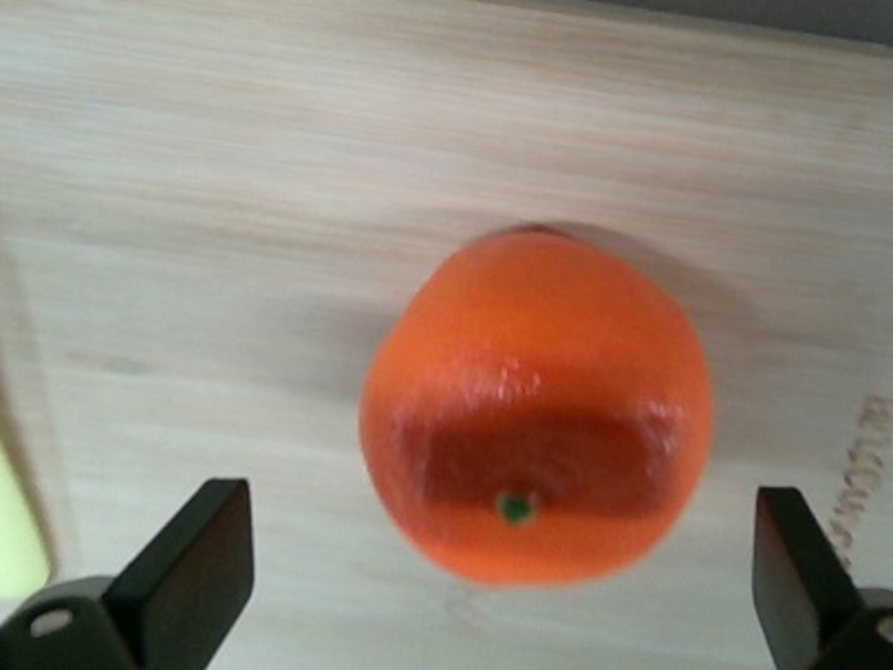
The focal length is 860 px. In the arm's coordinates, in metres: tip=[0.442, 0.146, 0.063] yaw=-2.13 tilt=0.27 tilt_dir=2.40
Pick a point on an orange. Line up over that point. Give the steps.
Orange: pixel (539, 397)
Spot straight below the gripper: (506, 519)
Offset right in the picture ≈ 0.007 m
Offset up in the picture ≈ 0.025 m
Picture right, in the arm's axes = (cos(yaw), sin(yaw)) = (cos(-2.13), sin(-2.13)) = (-0.531, -0.848)
Picture up, in the arm's axes = (-sin(yaw), cos(yaw)) = (0.848, -0.531)
Move = offset right × picture right + offset up × picture up = 0.007 × (-0.531, -0.848) + 0.025 × (0.848, -0.531) = (0.017, -0.019) m
New position = tip + move = (0.442, 0.146) + (0.017, -0.019) = (0.459, 0.127) m
Length of the move = √(0.017² + (-0.019)²) = 0.025 m
Lined up already (within 0.02 m)? 0.025 ≥ 0.02, so no
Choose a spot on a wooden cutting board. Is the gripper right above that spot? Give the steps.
Wooden cutting board: pixel (221, 157)
Spot straight below the gripper: (506, 519)
Offset right in the picture ≈ -0.070 m
Offset up in the picture ≈ 0.059 m
Picture right, in the arm's axes = (cos(yaw), sin(yaw)) = (cos(-2.13), sin(-2.13)) = (-0.531, -0.848)
Picture up, in the arm's axes = (-sin(yaw), cos(yaw)) = (0.848, -0.531)
Move = offset right × picture right + offset up × picture up = -0.070 × (-0.531, -0.848) + 0.059 × (0.848, -0.531) = (0.087, 0.028) m
New position = tip + move = (0.442, 0.146) + (0.087, 0.028) = (0.529, 0.174) m
Length of the move = √(0.087² + 0.028²) = 0.091 m
Lined up (within 0.02 m)? 0.091 ≥ 0.02, so no
